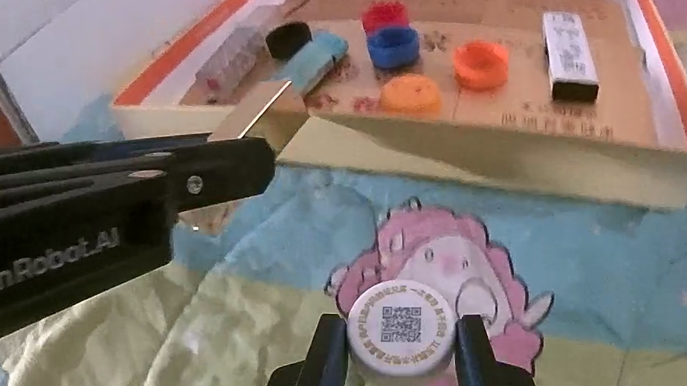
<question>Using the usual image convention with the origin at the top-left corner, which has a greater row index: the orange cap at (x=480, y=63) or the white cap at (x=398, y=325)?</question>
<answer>the white cap</answer>
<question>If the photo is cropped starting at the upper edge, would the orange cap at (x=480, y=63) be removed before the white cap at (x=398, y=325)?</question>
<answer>yes</answer>
